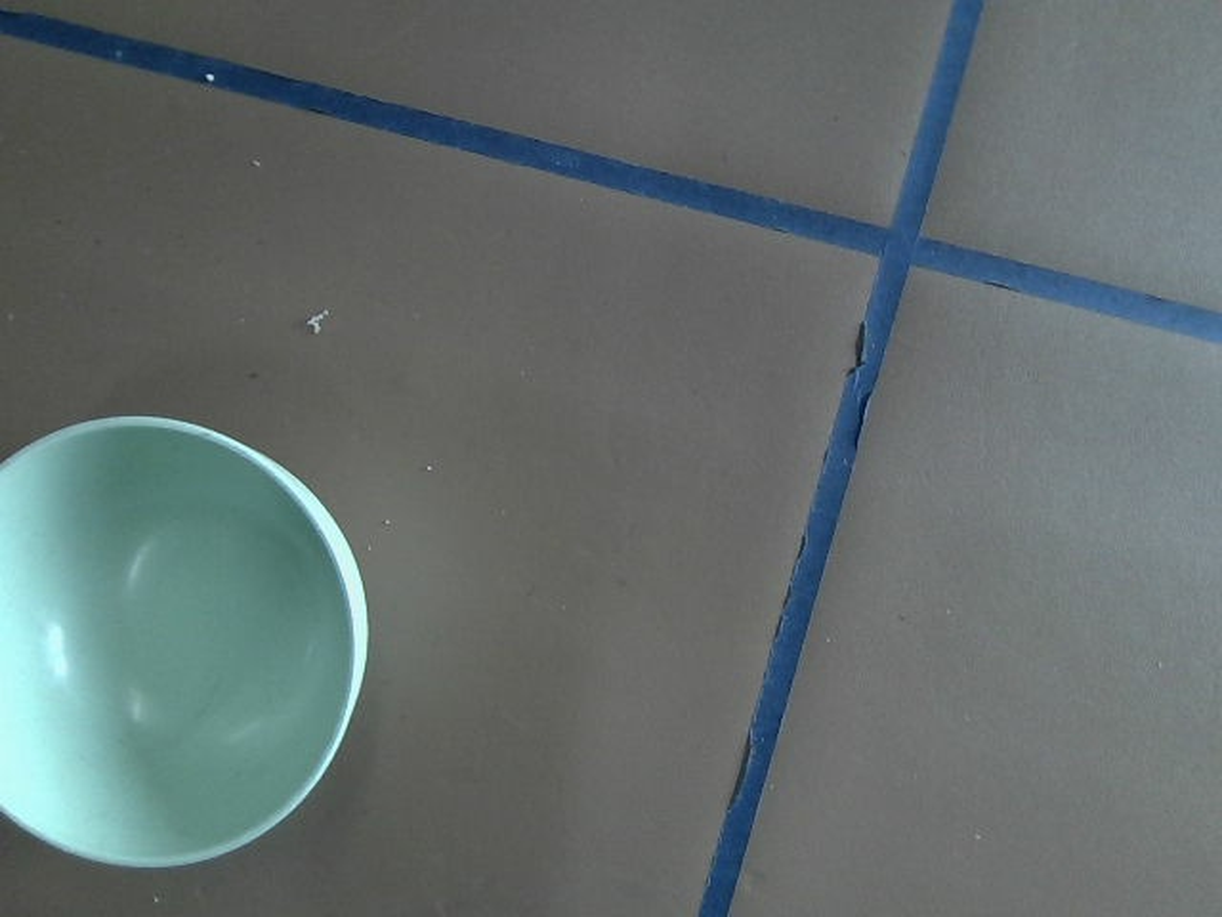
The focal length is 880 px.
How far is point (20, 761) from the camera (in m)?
0.27
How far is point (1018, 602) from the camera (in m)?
0.30
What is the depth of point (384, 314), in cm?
31.3
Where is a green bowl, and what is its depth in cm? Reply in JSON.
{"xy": [184, 629], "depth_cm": 30.2}
